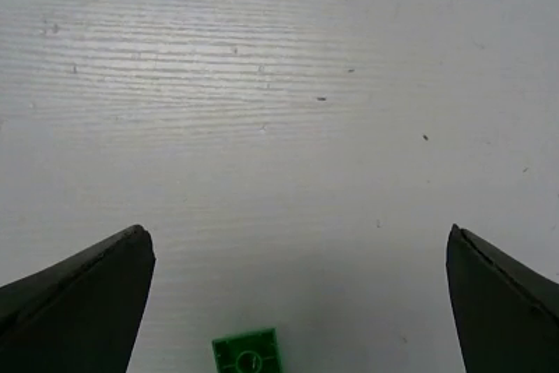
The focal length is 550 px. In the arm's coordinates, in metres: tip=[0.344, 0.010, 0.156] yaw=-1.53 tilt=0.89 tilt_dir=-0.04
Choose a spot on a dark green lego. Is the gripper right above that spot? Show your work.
Dark green lego: pixel (248, 359)
Spot straight below the gripper: (283, 210)
Gap right in the image: about -0.018 m
Gap up in the image: about -0.074 m
Image right, in the arm's axes = (cos(yaw), sin(yaw)) = (cos(-1.53), sin(-1.53)) = (0.041, -0.999)
Image up, in the arm's axes = (-sin(yaw), cos(yaw)) = (0.999, 0.041)
Move = gap right * image right + gap up * image up = -0.018 * (0.041, -0.999) + (-0.074) * (0.999, 0.041) = (-0.075, 0.015) m
Target = tip + move = (0.344, 0.010) + (-0.075, 0.015) = (0.269, 0.025) m
Distance to move = sqrt((-0.075)^2 + 0.015^2) = 0.076 m
Lined up (within 0.02 m)? 0.076 >= 0.02, so no
